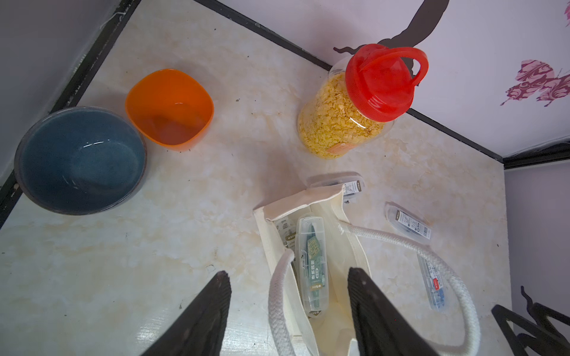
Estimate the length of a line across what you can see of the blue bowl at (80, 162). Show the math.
Real span ≈ 14.0 cm
Opposite edges: (80, 107), (80, 214)
Span in pixels = 214 - 107 = 107 px
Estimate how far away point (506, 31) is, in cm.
39.0
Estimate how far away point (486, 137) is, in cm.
63.4
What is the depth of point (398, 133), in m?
0.54
